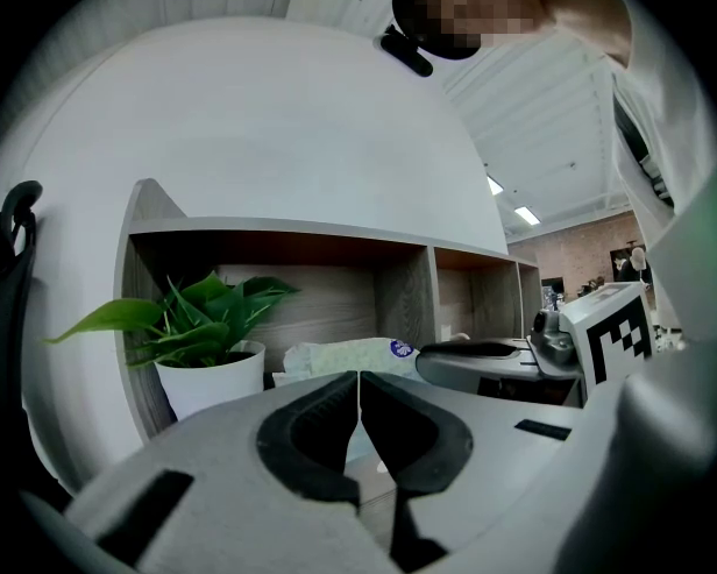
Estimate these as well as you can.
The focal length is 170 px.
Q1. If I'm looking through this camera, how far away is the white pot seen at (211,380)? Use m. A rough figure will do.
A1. 0.10

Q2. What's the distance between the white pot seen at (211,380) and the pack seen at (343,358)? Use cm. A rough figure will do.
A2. 11

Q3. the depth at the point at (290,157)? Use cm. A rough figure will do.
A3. 28

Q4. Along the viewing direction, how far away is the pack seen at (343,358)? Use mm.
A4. 146

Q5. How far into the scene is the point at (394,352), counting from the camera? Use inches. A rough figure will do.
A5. 6

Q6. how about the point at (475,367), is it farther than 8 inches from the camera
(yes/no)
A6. no

